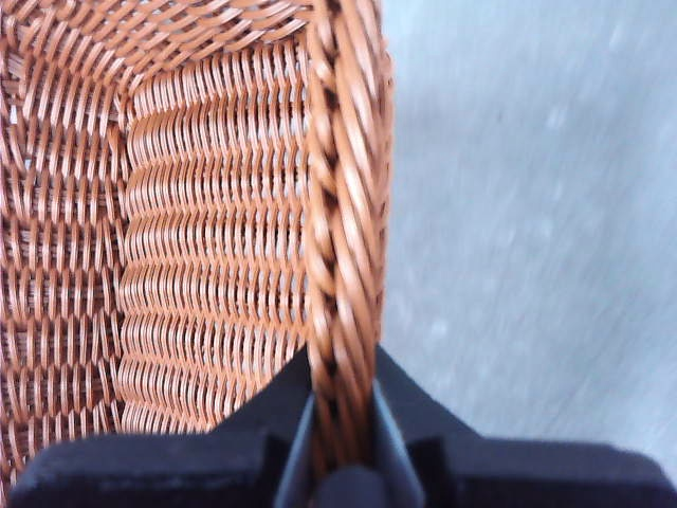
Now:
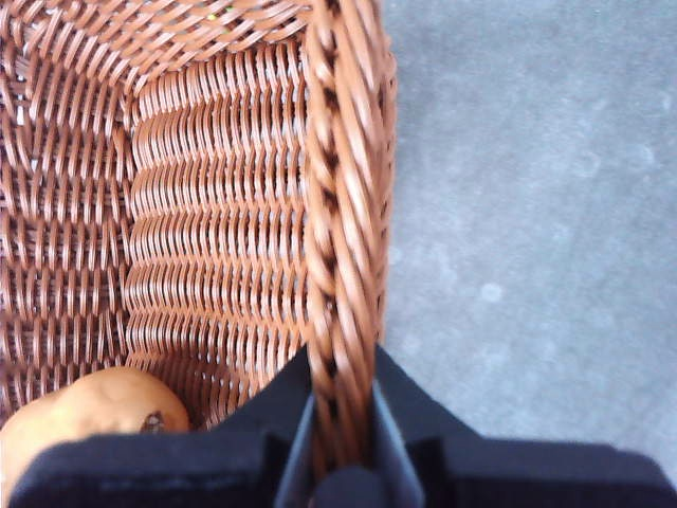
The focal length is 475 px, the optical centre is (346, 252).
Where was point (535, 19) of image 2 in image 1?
[462, 143]
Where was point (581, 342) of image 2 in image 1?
[504, 377]
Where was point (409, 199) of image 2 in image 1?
hidden
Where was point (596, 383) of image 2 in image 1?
[517, 408]
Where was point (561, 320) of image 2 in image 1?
[489, 360]
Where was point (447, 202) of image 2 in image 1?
[402, 270]
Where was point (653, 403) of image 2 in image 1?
[558, 422]
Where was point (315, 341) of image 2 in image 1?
moved
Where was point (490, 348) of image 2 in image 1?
[437, 385]
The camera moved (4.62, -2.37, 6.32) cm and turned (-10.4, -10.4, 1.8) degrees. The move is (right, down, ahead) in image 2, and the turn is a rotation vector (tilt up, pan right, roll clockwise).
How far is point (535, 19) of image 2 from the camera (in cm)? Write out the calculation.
Match in image 1: (462, 143)
Lens distortion: small
Corrected for the turn = (462, 143) rotated by (10.4, 10.4, -1.8) degrees = (565, 30)
Parallax in x = 565 - 535 = 30 px
Pixels from centre = 565 - 346 = 219 px
Depth = (focal length × move right - pixels from centre × move ahead) / parallax = (475 × 4.62 - 219 × 6.32) / 30 = (2194.5 - 1384.08) / 30 = 810.42 / 30 = 27.0 cm
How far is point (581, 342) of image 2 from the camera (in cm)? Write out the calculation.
Match in image 1: (504, 377)
Lens distortion: small
Corrected for the turn = (504, 377) rotated by (10.4, 10.4, -1.8) degrees = (603, 288)
Parallax in y = 288 - 342 = -54 px
Pixels from centre = 288 - 252 = 36 px
Depth = (focal length × move down - pixels from centre × move ahead) / parallax = (475 × (-2.37) - 36 × 6.32) / (-54) = (-1125.75 - 227.52) / (-54) = -1353.27 / (-54) = 25.1 cm
